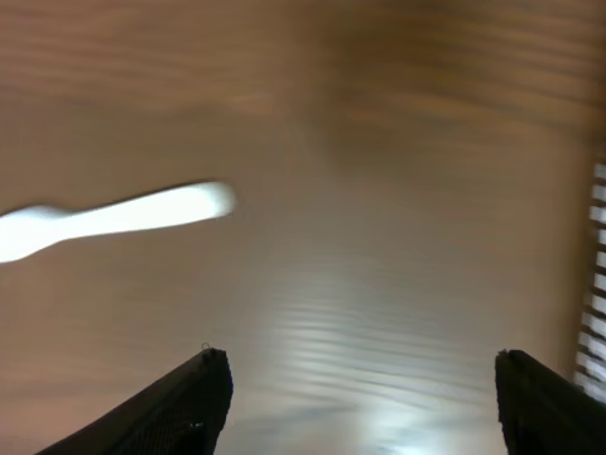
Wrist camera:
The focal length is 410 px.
Q: Which way, and how far, should the hand shift sideways to be centered on the fork located at (x=35, y=226)?
[A] right: 8.0 in
[B] left: 8.0 in
A: B
Q: Give the along-axis distance from the fingertip plane to the fork located at (x=35, y=226).
[A] 3.1 in
[B] 4.4 in
[C] 6.3 in
A: C
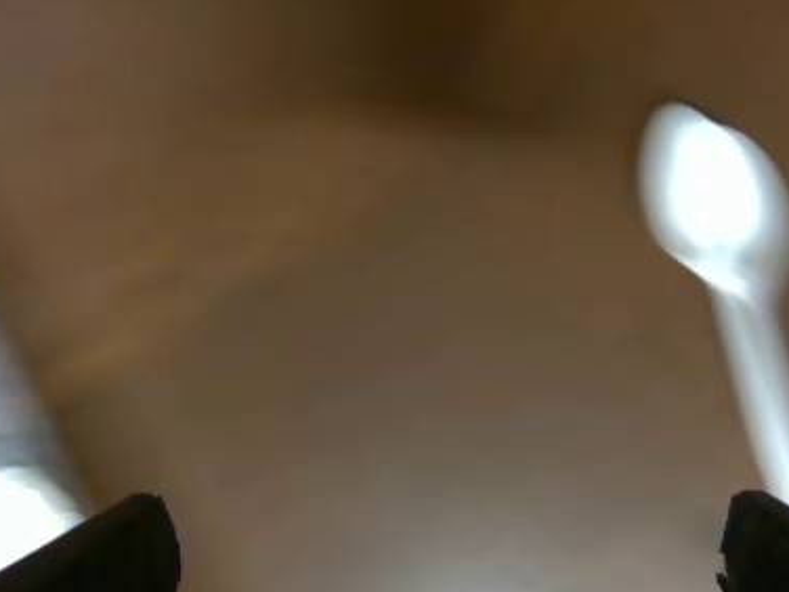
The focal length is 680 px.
Q: Which way, and how far, should the hand shift sideways to be centered on the spoon located at (x=710, y=181)?
[A] left: 4.0 in
[B] right: 4.0 in
A: B
Q: Give the along-axis distance from the fingertip plane to the spoon located at (x=710, y=181).
[A] 7.2 in
[B] 2.2 in
[C] 4.0 in
A: A
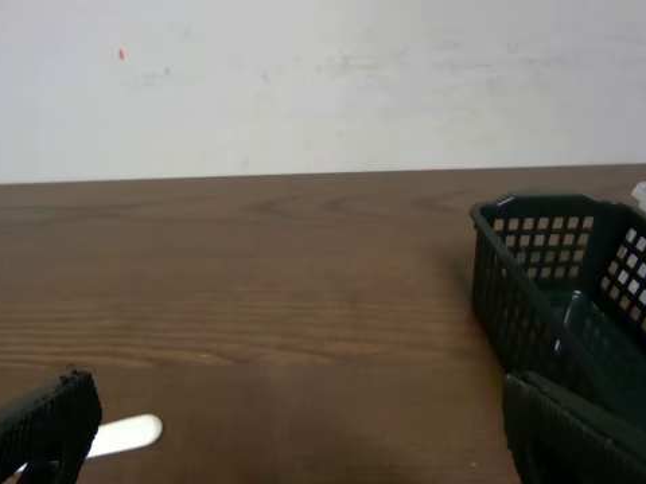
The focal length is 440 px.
Q: Which way, and how far, should the hand shift sideways to be centered on the basket located at (x=598, y=289)?
[A] left: 9.9 in
[B] right: 9.9 in
A: B
Q: Give the along-axis distance from the fingertip plane to the basket located at (x=598, y=289).
[A] 9.2 in
[B] 5.0 in
[C] 2.7 in
[D] 1.5 in
A: A
